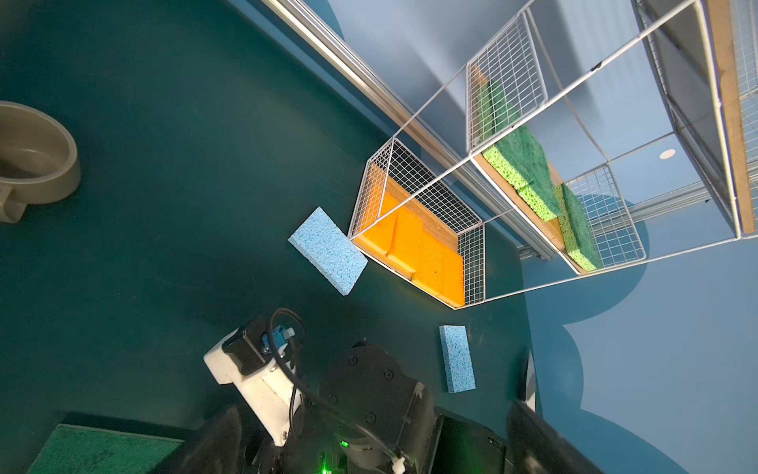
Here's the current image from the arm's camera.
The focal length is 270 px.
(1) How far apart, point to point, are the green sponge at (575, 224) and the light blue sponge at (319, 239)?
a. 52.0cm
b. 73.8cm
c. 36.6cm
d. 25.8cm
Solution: c.
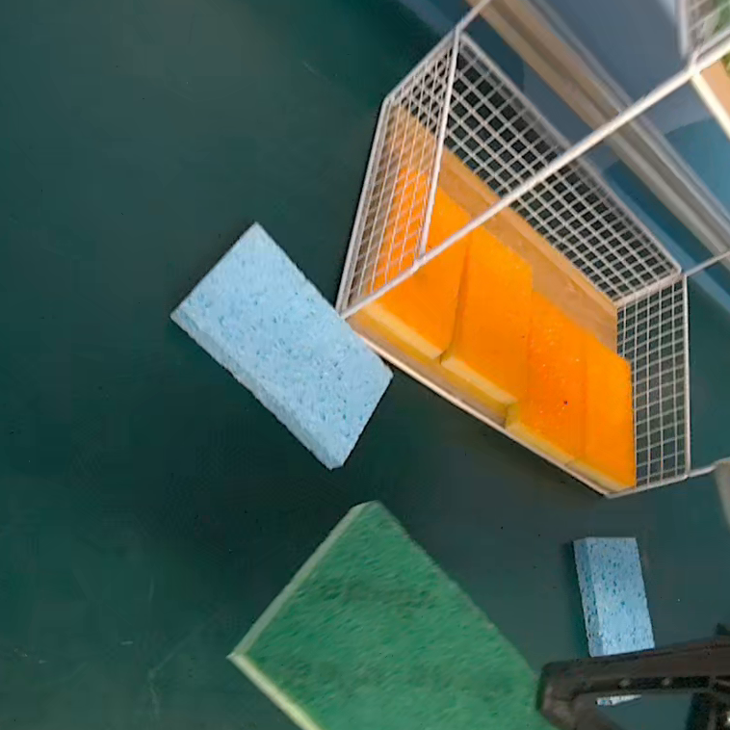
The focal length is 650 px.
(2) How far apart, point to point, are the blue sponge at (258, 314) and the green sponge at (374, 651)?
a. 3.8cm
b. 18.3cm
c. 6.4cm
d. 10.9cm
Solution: b.
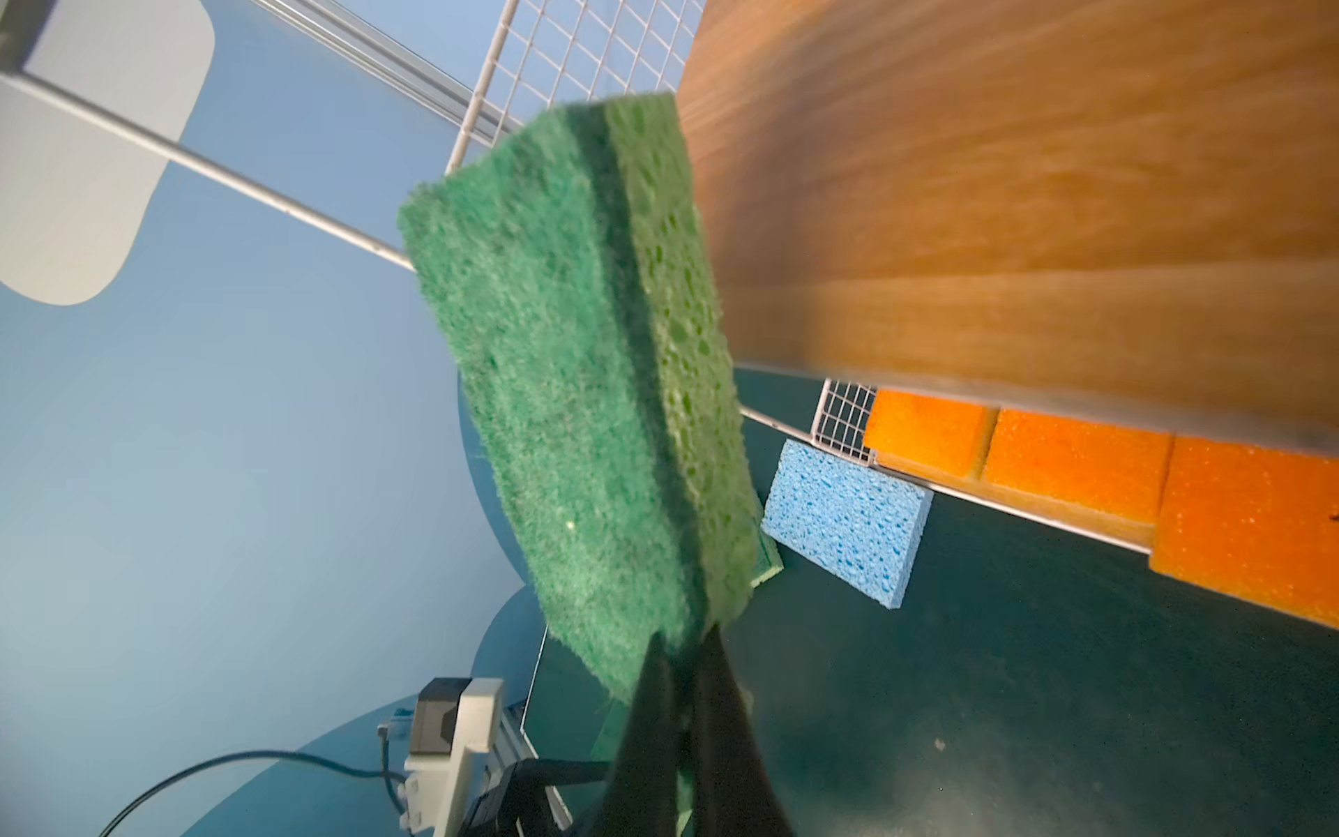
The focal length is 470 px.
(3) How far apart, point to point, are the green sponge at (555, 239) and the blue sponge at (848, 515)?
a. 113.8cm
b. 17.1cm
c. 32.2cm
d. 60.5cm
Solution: c.
